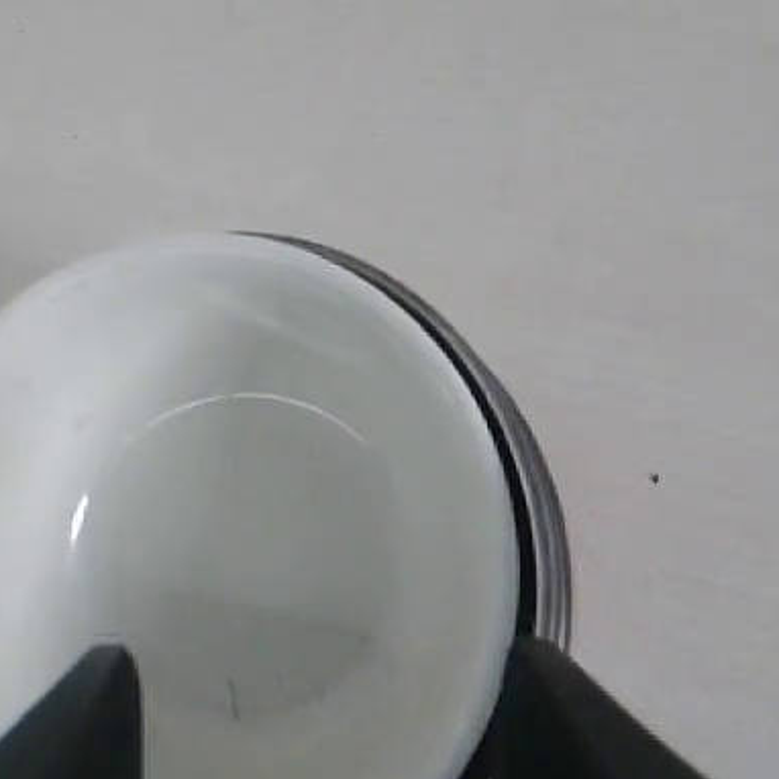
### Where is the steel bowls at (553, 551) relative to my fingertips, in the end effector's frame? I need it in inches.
Right: 2.4 in; down: 1.6 in; forward: 4.9 in.

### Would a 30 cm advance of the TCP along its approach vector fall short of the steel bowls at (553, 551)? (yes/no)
No.

